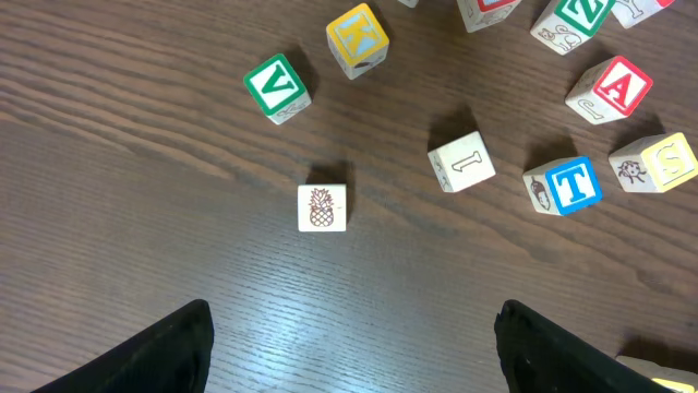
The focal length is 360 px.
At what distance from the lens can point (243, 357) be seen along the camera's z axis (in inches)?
10.14

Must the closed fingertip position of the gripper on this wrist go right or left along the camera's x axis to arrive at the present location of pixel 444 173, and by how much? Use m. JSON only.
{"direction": "right", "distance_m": 0.061}

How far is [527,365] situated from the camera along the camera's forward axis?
7.7 centimetres

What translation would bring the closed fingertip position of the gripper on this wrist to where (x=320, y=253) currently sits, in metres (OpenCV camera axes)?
(-0.021, 0.007, 0.159)

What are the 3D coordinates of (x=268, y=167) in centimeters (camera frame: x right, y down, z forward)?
(-5.9, -2.1, 25.3)

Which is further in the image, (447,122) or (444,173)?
(447,122)

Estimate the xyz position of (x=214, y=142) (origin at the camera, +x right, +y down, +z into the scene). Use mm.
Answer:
(-98, -39, 252)

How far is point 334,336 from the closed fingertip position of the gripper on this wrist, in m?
0.175

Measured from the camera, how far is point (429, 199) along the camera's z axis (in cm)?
25.3

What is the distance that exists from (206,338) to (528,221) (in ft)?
0.757

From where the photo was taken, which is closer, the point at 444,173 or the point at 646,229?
the point at 444,173

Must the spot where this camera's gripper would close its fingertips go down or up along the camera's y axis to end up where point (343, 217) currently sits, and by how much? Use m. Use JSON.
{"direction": "up", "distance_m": 0.021}

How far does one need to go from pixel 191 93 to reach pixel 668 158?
0.320 m

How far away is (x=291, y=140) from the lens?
9.92 inches

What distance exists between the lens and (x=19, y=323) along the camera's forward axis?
258 millimetres

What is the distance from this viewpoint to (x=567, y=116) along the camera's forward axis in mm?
251

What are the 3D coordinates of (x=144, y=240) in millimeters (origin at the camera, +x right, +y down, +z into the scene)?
(-150, 32, 255)

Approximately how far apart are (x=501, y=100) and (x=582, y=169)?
71mm

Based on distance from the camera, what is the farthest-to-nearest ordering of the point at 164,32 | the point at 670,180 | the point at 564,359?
the point at 164,32 > the point at 670,180 > the point at 564,359

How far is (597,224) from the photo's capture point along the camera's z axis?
25.3cm

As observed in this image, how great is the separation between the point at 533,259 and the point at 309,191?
168mm

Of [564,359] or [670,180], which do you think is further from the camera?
[670,180]

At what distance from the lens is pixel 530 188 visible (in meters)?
0.247

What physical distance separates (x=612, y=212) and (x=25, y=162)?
425mm

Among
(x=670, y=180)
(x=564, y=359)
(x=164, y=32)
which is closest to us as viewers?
(x=564, y=359)

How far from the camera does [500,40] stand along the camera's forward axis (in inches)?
9.82

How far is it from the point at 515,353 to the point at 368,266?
0.573ft
